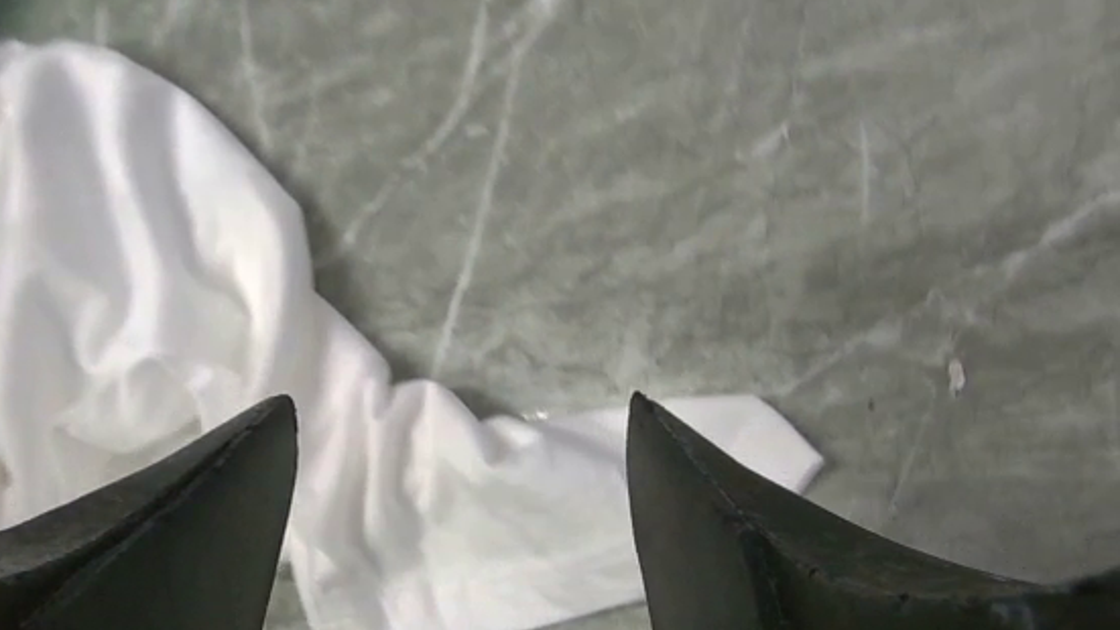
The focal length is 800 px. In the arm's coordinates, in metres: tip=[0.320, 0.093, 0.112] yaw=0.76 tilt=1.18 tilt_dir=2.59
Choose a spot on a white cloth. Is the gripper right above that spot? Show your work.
White cloth: at (100, 289)
Going straight down, the gripper lands at: (657, 453)
Error right in the image ≈ -0.232 m
Error up in the image ≈ 0.075 m
Image right, in the arm's axes = (cos(yaw), sin(yaw)) = (cos(0.76), sin(0.76)) = (0.725, 0.689)
Image up, in the arm's axes = (-sin(yaw), cos(yaw)) = (-0.689, 0.725)
Move = error right × image right + error up × image up = -0.232 × (0.725, 0.689) + 0.075 × (-0.689, 0.725) = (-0.220, -0.105) m
Target = tip + move = (0.320, 0.093) + (-0.220, -0.105) = (0.100, -0.012) m
Distance to move = √((-0.220)² + (-0.105)²) = 0.244 m
Lined up (within 0.02 m)? 0.244 ≥ 0.02, so no
